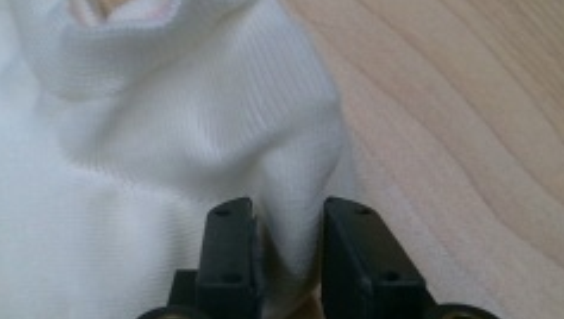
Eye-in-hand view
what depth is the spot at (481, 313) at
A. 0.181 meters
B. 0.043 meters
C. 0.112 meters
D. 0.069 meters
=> D.
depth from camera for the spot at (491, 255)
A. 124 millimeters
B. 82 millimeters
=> A.
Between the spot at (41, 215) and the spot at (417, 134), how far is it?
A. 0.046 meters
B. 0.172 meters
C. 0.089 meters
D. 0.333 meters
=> C.
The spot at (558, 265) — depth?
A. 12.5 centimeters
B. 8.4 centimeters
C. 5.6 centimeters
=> A.
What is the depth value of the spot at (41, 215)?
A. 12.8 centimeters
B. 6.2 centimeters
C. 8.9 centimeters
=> C.
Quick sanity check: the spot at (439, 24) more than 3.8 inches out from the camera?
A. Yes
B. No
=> A.
